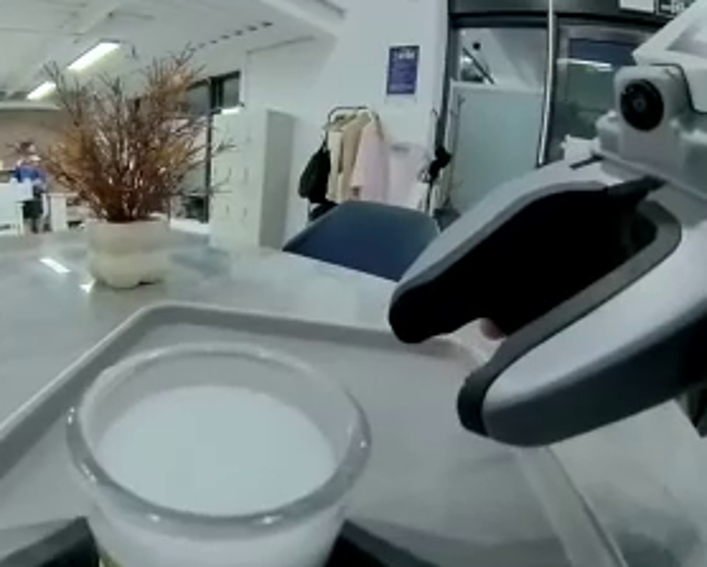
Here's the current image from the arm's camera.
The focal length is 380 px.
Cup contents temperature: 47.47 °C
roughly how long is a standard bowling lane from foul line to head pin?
About 18.3 m (60 ft)
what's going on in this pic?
A gray and black robot gripper is next to a clear cup with something white in it on a tray, with a potted plant, a chair and hanging clothes in the room behind.
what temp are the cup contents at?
The cup contents are at 47.47 °C.
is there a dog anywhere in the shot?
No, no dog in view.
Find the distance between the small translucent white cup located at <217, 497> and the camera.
5.4 centimetres
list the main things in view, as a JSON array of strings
["clear cup with white contents", "gray tray", "robot gripper", "potted plant", "table", "dark blue chair", "clothes rack with clothes", "white cabinet", "wall poster", "ceiling lights"]
